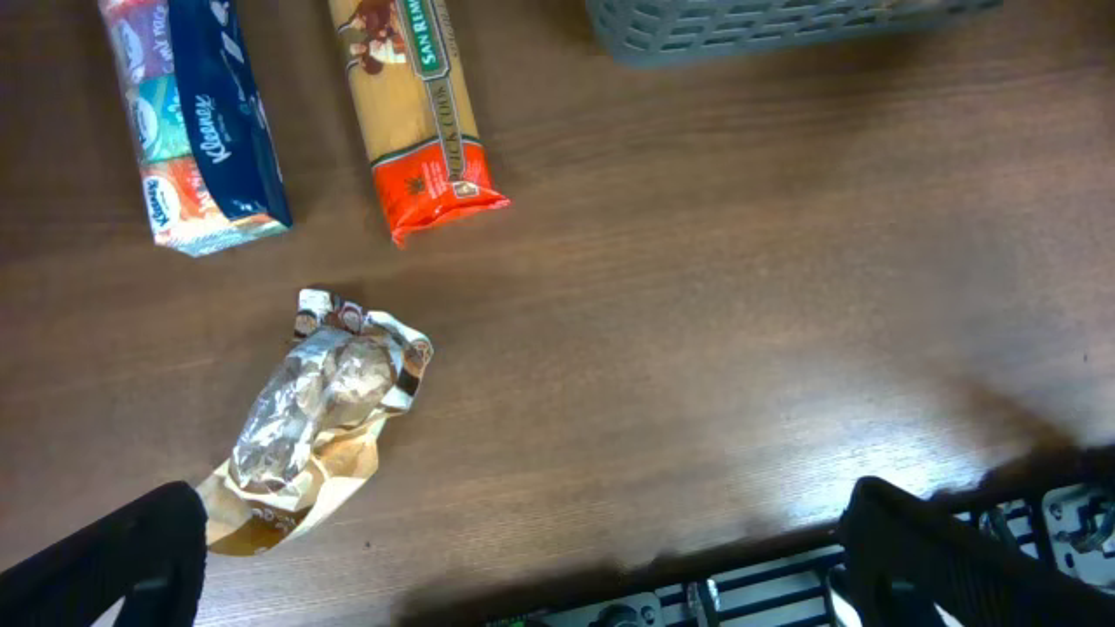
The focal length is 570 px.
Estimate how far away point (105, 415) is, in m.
0.398
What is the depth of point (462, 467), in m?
0.417
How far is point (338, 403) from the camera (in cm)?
36.4
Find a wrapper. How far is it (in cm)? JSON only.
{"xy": [342, 384], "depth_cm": 36.2}
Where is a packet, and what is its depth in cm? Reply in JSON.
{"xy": [215, 199], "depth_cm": 35.7}
